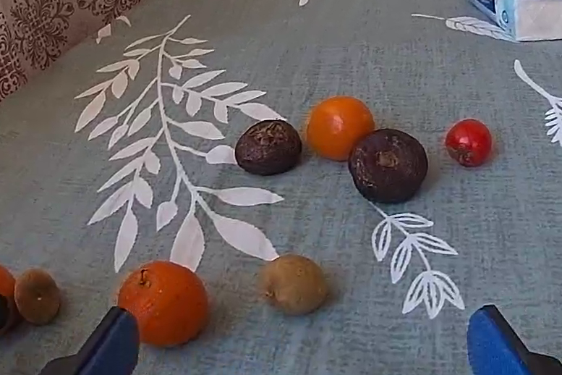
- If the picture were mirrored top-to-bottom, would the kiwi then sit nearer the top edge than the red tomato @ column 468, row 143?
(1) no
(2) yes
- (2)
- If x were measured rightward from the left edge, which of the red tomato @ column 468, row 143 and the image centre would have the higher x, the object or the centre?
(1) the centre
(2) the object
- (2)
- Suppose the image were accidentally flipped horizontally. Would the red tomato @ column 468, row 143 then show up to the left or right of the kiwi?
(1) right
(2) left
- (2)
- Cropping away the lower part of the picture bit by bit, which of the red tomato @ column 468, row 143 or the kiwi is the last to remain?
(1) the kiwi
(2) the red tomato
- (2)
